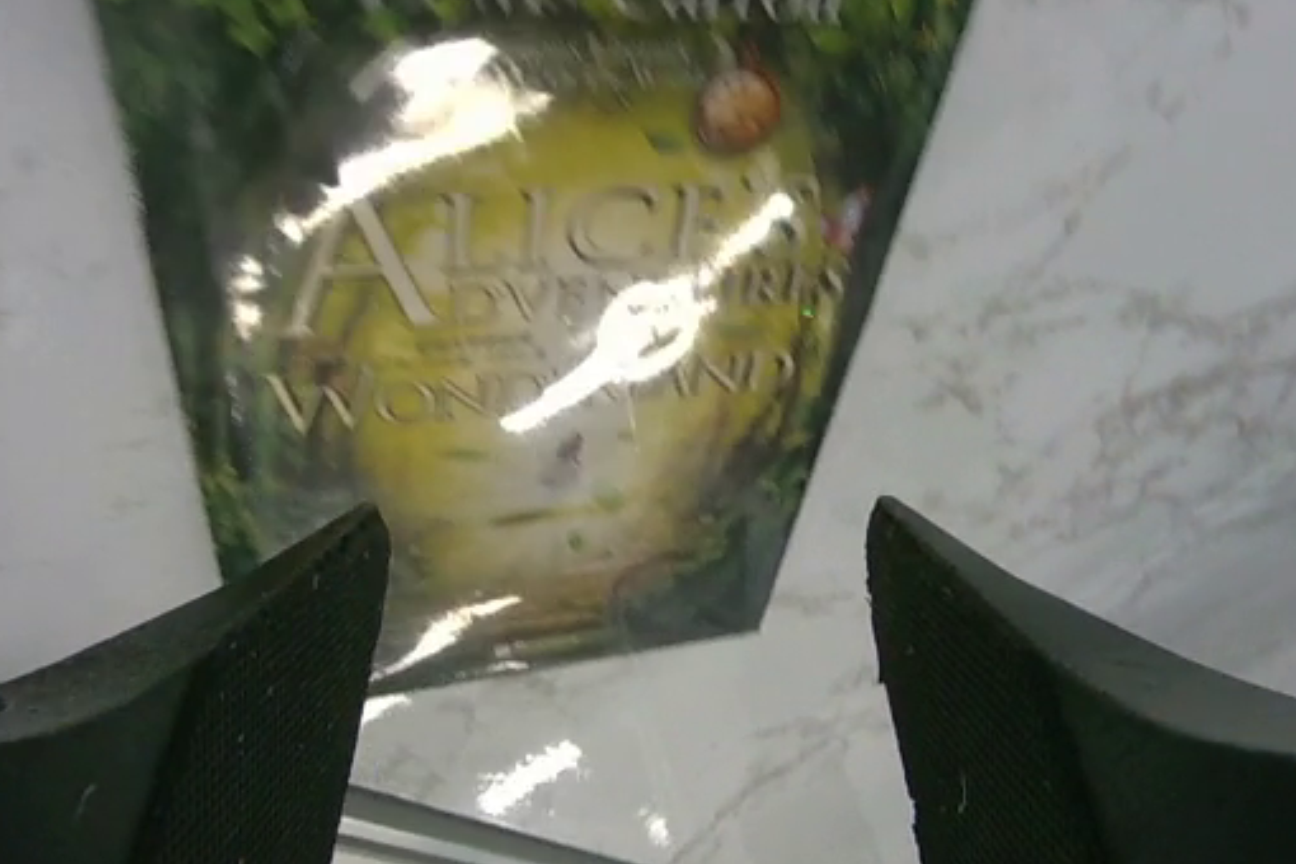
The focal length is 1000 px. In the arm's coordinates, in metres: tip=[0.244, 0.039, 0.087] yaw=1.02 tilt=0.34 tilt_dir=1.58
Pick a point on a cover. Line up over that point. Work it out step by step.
Cover: at (524, 156)
Where the gripper would land: (528, 287)
Gap right in the image: about 0.001 m
Gap up in the image: about 0.029 m
Image right, in the arm's axes = (cos(yaw), sin(yaw)) = (cos(1.02), sin(1.02)) = (0.523, 0.852)
Image up, in the arm's axes = (-sin(yaw), cos(yaw)) = (-0.852, 0.523)
Move = gap right * image right + gap up * image up = 0.001 * (0.523, 0.852) + 0.029 * (-0.852, 0.523) = (-0.024, 0.016) m
Goal = tip + move = (0.244, 0.039) + (-0.024, 0.016) = (0.220, 0.055) m
Distance to move = sqrt((-0.024)^2 + 0.016^2) = 0.029 m
Lined up to begin with (within 0.02 m)? 0.029 >= 0.02, so no
